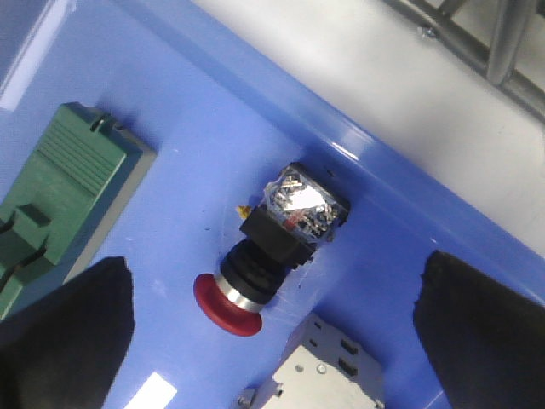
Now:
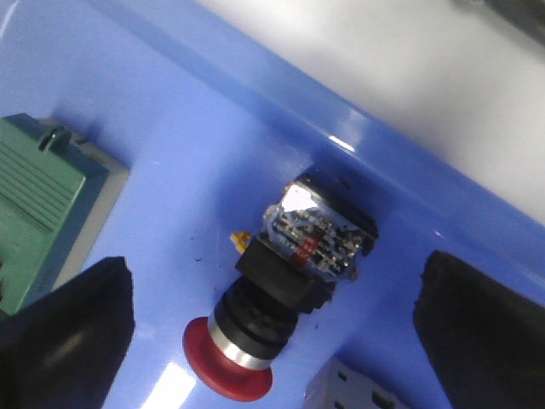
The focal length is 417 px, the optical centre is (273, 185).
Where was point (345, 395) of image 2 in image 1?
[318, 334]
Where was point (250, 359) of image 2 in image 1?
[247, 302]
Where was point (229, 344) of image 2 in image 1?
[231, 290]
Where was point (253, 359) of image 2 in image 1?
[249, 302]
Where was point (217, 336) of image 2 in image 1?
[222, 284]
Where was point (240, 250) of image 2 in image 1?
[243, 218]
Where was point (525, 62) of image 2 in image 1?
[470, 87]
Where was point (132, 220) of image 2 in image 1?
[155, 194]
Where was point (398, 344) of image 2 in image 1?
[364, 303]
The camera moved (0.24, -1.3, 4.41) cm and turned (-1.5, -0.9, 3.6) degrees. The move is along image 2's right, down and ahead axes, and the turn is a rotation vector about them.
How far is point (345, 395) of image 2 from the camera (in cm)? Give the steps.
Same point in image 1: (318, 334)
Lens distortion: small
Corrected for the turn = (318, 334) rotated by (1.5, 0.9, -3.6) degrees = (333, 319)
Parallax in y = 319 - 395 = -76 px
Pixels from centre = 319 - 185 = 134 px
Depth = (focal length × move down - pixels from centre × move ahead) / parallax = (417 × (-1.3) - 134 × 4.41) / (-76) = (-542.1 - 590.94) / (-76) = -1133.04 / (-76) = 14.9 cm
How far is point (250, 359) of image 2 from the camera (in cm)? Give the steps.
Same point in image 1: (247, 302)
Lens distortion: small
Corrected for the turn = (247, 302) rotated by (1.5, 0.9, -3.6) degrees = (261, 291)
Parallax in y = 291 - 359 = -68 px
Pixels from centre = 291 - 185 = 106 px
Depth = (focal length × move down - pixels from centre × move ahead) / parallax = (417 × (-1.3) - 106 × 4.41) / (-68) = (-542.1 - 467.46) / (-68) = -1009.56 / (-68) = 14.8 cm
